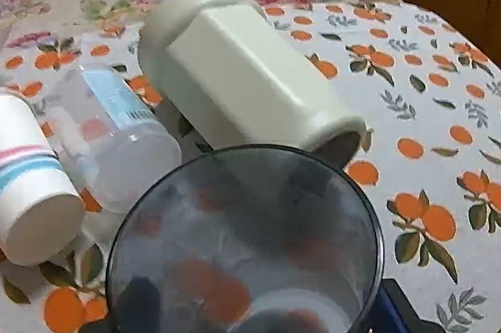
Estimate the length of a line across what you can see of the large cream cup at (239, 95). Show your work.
Physical span ≈ 7.0 cm
Edges: (199, 133), (292, 47)
Span in the image = √((292 - 199)² + (133 - 47)²) = 127 px
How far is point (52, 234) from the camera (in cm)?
17.9
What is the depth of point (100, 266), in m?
0.19
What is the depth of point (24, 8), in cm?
90.3
